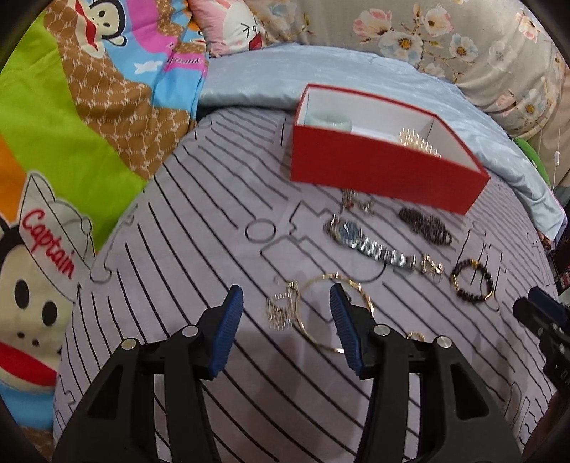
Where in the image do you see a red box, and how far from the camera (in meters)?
(374,171), 0.196 meters

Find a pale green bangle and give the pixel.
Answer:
[329, 120]

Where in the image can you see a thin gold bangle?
(333, 313)

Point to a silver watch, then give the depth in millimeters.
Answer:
[363,242], 180 millimeters

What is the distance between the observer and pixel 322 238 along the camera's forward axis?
7.22 inches

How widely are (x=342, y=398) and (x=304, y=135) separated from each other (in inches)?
8.15

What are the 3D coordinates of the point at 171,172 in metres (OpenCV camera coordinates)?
(-0.132, -0.069, 0.225)

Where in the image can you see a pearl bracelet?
(418, 140)

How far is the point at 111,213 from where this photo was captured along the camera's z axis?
0.203 metres

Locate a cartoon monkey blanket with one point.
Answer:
(71,142)

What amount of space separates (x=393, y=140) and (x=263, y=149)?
21.5cm

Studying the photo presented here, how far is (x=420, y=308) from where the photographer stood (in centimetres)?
14.5

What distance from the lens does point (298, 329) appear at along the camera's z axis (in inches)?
5.41

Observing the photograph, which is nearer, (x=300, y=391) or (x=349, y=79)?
(x=300, y=391)

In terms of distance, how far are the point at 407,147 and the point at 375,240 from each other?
3.60 inches

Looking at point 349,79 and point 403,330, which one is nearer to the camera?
point 403,330

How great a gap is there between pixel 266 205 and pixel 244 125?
0.176 meters

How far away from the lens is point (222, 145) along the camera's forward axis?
265 mm

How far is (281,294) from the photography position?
15.2cm

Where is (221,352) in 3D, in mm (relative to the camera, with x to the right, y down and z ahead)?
(-25, 47, 74)

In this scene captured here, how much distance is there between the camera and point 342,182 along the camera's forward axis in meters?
0.215

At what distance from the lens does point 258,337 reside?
0.133 meters

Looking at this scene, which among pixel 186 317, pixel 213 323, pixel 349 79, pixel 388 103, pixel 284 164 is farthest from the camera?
pixel 349 79
